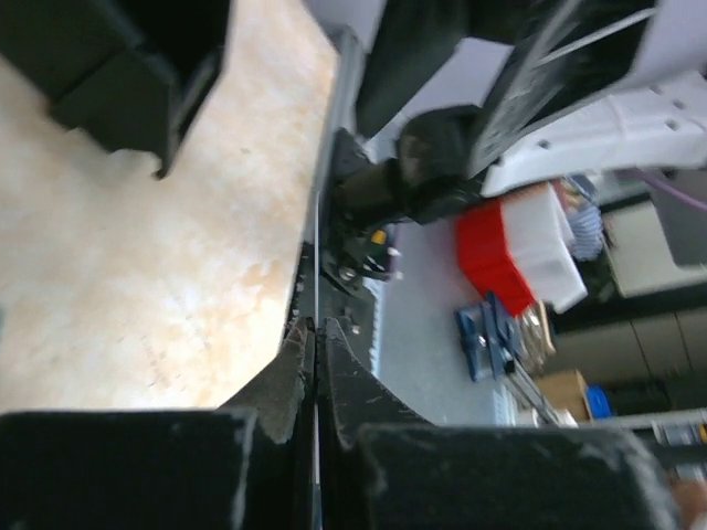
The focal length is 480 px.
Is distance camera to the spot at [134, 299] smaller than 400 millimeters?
Yes.
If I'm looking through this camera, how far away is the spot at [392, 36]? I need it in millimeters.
155 millimeters.
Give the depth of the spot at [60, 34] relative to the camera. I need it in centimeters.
21.0 centimeters.
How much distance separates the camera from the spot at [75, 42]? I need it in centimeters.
21.2 centimeters.
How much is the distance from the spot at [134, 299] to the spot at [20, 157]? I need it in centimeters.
9.2 centimeters.
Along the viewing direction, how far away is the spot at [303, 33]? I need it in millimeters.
541 millimeters.
